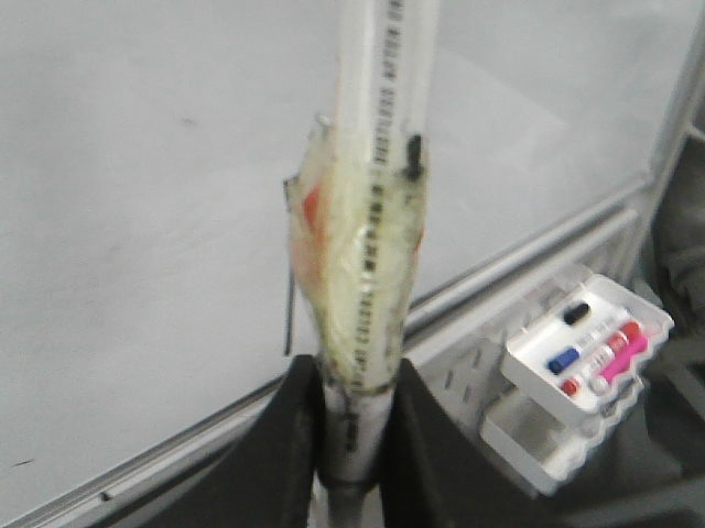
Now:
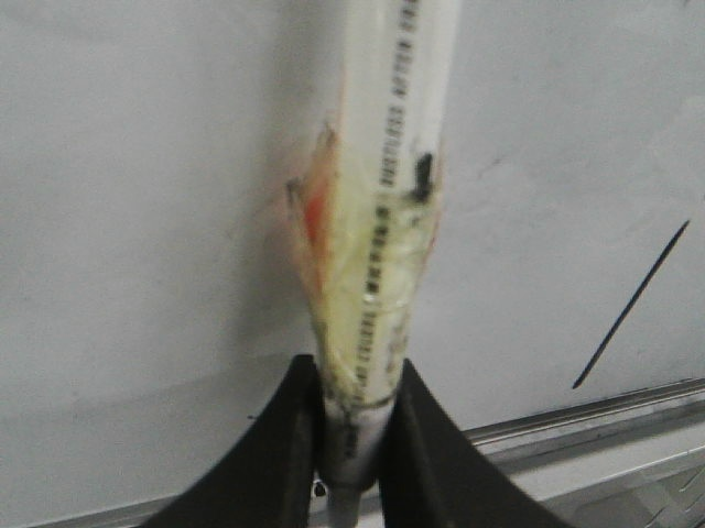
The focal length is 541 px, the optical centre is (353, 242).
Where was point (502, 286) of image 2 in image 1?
[173, 316]
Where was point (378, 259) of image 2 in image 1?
moved
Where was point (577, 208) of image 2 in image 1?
[201, 252]
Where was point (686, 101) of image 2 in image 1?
[241, 171]
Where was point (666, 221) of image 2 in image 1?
[280, 235]
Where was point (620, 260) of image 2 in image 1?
[260, 268]
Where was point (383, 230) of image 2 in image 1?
moved
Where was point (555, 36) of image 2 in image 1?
[112, 173]
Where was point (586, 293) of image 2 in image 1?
[247, 296]
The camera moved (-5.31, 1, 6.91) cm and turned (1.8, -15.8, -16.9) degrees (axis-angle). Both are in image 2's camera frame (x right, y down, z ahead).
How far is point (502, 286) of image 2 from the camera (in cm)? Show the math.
In image 1: (173, 316)
Lens distortion: small
With the camera's turn undone = (173, 316) rotated by (-1.8, 15.8, 16.9) degrees = (311, 297)
Disparity in x = 311 - 502 = -191 px
Pixels from centre = 311 - 353 = -42 px
Depth = (focal length * move right - pixels from centre * move ahead) / disparity = (541 * (-5.31) - (-42) * 6.91) / (-191) = (-2872.71 - (-290.22)) / (-191) = -2582.49 / (-191) = 13.5 cm
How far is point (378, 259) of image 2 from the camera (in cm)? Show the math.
In image 1: it moved, so can't triangulate
Estimated depth: about 6.8 cm
